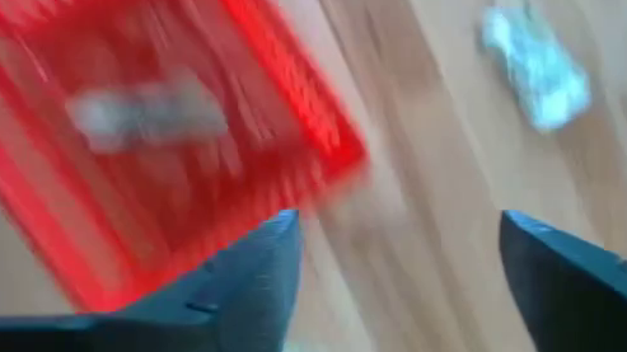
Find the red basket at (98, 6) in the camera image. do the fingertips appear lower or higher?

Lower.

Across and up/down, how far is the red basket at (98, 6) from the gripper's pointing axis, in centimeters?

Left by 13.6 cm, up by 5.4 cm.

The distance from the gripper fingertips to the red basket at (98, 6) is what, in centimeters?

18.2 cm.

